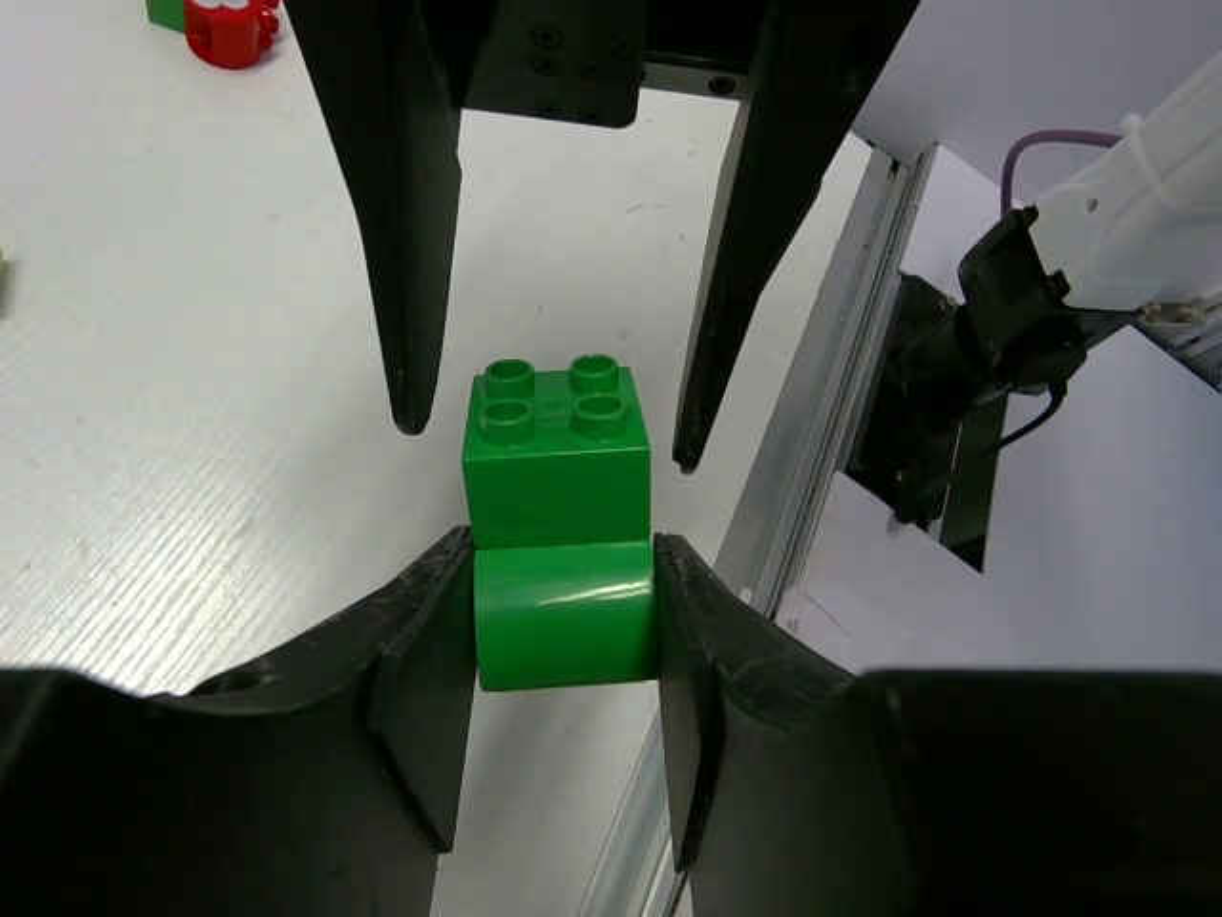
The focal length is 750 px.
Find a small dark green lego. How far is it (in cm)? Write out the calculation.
Position in the image: (558, 440)
Endpoints: (462, 456), (649, 445)
Span in the image = √((649 − 462)² + (456 − 445)²) = 187 px
Real span ≈ 3.2 cm
Depth = focal length × real span ÷ span in the image = 750 × 3.2 ÷ 187 = 12.8 cm
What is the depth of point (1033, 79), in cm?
60.9
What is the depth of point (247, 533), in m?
0.33
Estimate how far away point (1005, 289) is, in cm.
41.9
